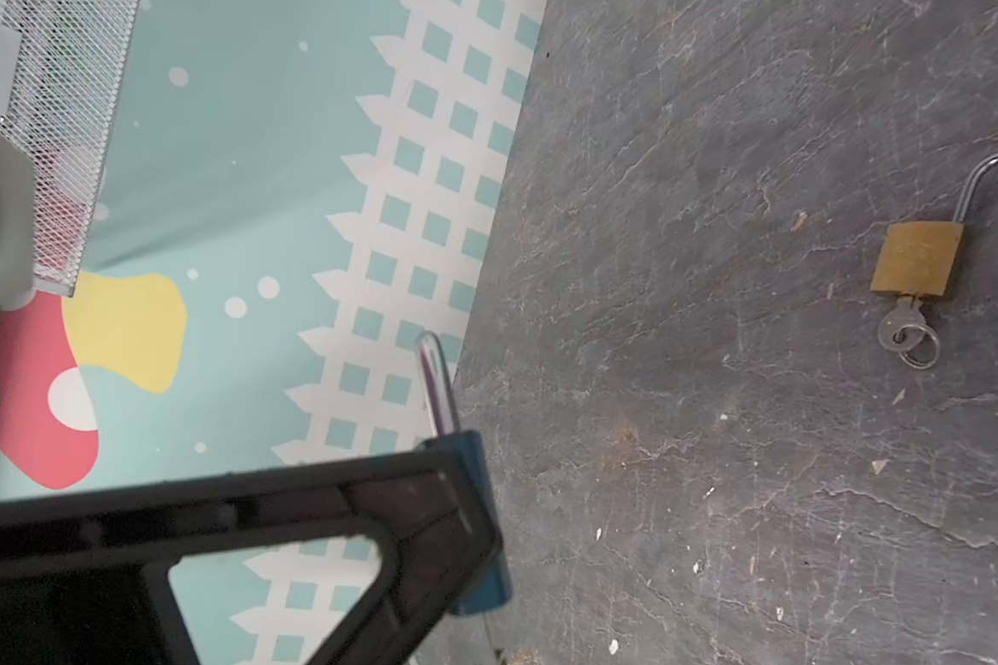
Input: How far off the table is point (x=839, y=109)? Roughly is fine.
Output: 0 cm
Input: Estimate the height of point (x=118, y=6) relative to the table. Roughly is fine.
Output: 33 cm
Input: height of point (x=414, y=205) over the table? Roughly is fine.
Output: 6 cm
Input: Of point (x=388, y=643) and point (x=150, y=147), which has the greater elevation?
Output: point (x=150, y=147)
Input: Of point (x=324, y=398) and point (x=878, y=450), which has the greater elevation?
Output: point (x=324, y=398)
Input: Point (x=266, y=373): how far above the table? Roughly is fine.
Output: 17 cm
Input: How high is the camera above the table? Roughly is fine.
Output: 22 cm
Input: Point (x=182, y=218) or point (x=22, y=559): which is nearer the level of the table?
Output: point (x=22, y=559)
